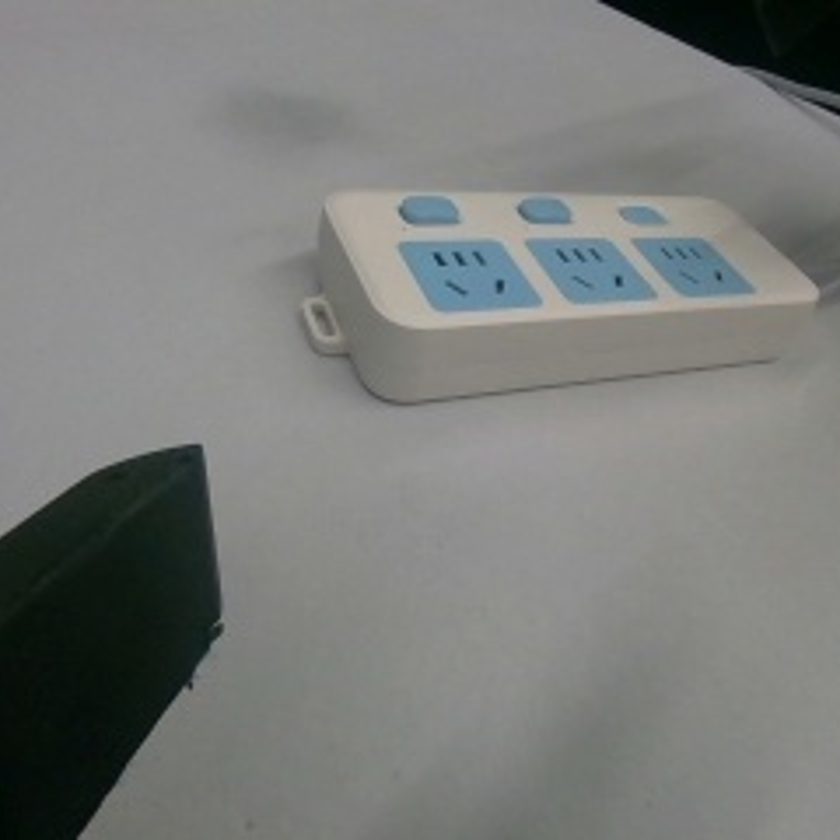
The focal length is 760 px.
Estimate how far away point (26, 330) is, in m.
0.20
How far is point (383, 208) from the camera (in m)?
0.24
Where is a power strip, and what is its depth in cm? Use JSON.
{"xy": [495, 288], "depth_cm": 21.9}
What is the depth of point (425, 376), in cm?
21.2
